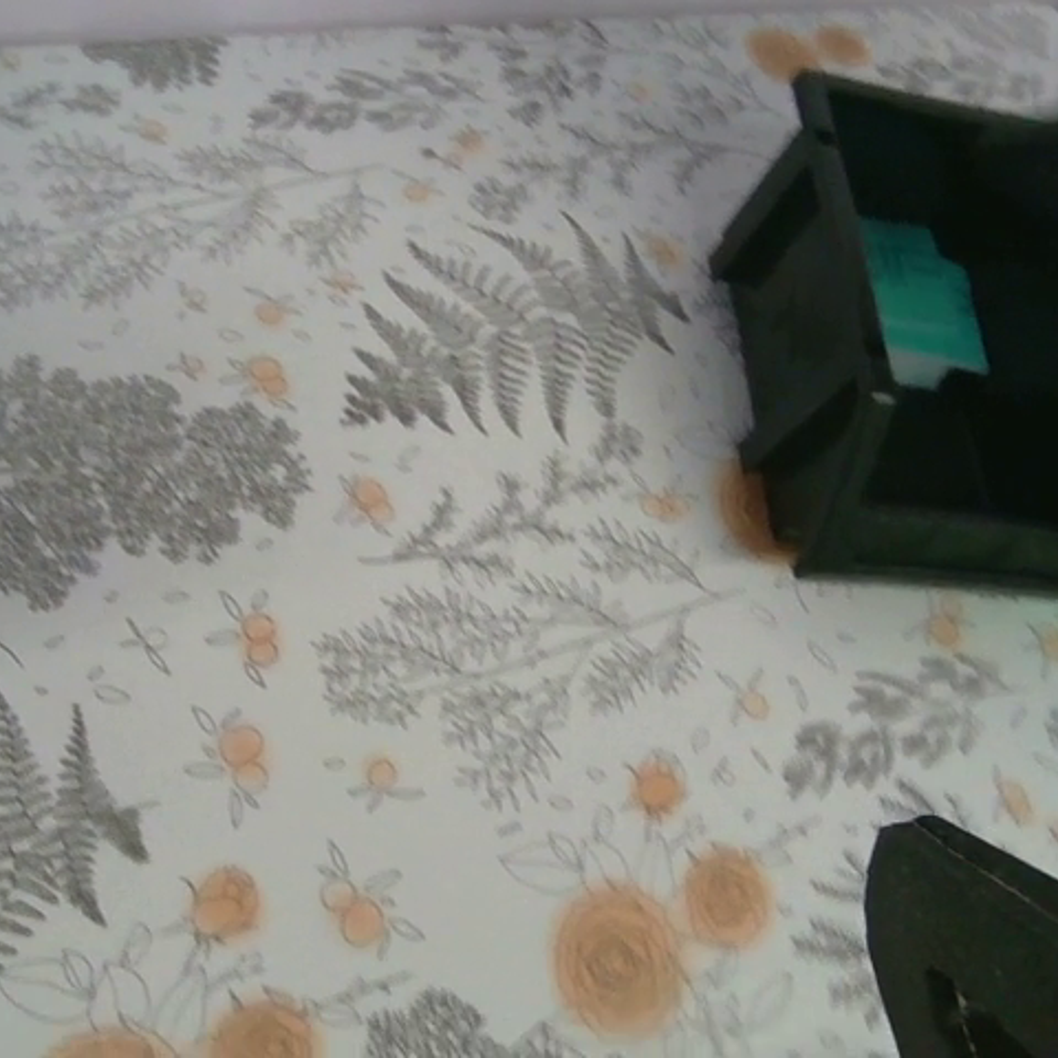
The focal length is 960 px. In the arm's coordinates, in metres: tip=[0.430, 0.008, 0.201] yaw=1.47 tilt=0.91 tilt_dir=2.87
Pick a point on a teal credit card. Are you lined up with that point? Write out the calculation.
Teal credit card: pixel (926, 298)
Going straight down, the gripper lands at: (288, 952)
Error right in the picture ≈ 0.247 m
Error up in the picture ≈ 0.244 m
Picture right, in the arm's axes = (cos(yaw), sin(yaw)) = (cos(1.47), sin(1.47)) = (0.101, 0.995)
Picture up, in the arm's axes = (-sin(yaw), cos(yaw)) = (-0.995, 0.101)
Move = error right * picture right + error up * picture up = 0.247 * (0.101, 0.995) + 0.244 * (-0.995, 0.101) = (-0.218, 0.270) m
New position = tip + move = (0.430, 0.008) + (-0.218, 0.270) = (0.212, 0.278) m
Length of the move = sqrt((-0.218)^2 + 0.270^2) = 0.347 m
Lined up (within 0.02 m)? 0.347 >= 0.02, so no
